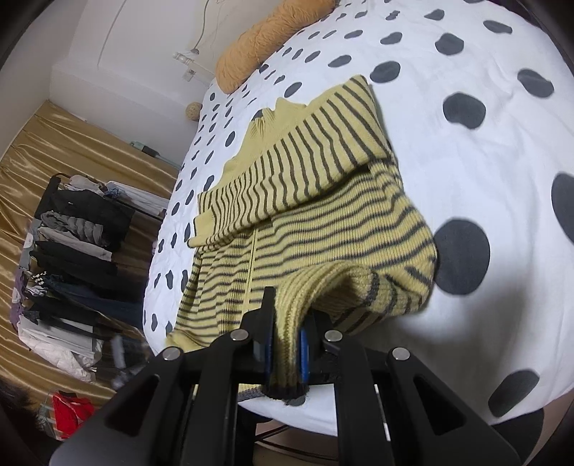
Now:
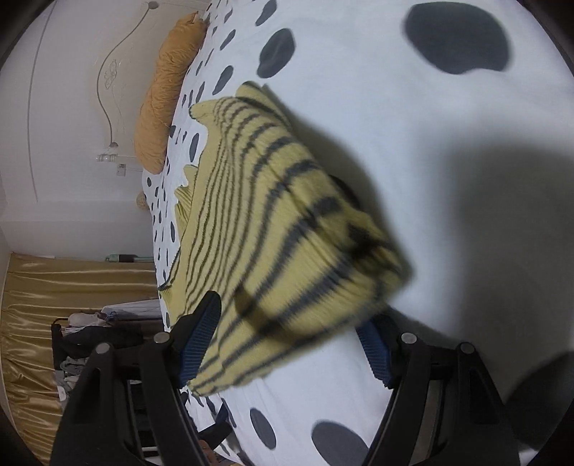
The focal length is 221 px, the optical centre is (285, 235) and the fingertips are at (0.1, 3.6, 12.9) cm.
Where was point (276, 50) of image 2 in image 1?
[387, 71]
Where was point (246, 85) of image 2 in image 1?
[358, 77]
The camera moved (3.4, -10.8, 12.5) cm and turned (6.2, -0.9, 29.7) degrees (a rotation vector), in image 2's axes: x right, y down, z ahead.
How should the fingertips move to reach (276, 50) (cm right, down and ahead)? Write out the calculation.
Same point in image 1: (387, 71)
Lens distortion: too large to triangulate
Depth ~ 17.5 cm
Right of the camera ~ -0.9 cm
Down from the camera ~ -19.9 cm
Offset = (right, down, depth) - fingertips = (-0.9, -19.9, 17.5) - (0.1, 3.6, 12.9) = (-1.0, -23.5, 4.6) cm
Would the fingertips close on that exact spot? no
